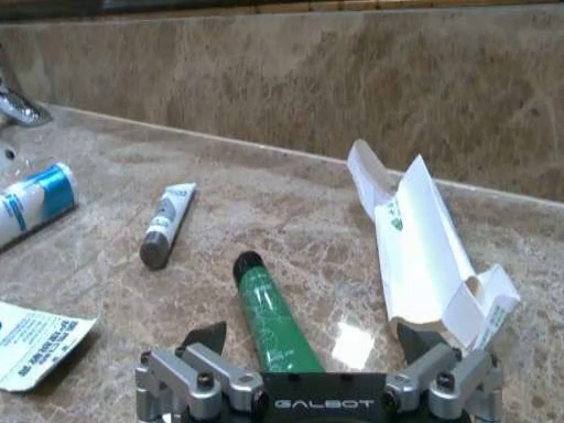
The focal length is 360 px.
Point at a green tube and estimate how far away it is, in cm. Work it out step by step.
Position in the image: (271, 316)
Edges: (250, 330), (288, 308)
Size in the image = √((288 − 250)² + (330 − 308)²) = 44 px
True size ≈ 2.6 cm
Depth = focal length × true size / size in the image = 360 × 2.6 / 44 = 21.3 cm
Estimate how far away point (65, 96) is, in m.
0.715
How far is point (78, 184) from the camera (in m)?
0.451
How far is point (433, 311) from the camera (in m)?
0.220
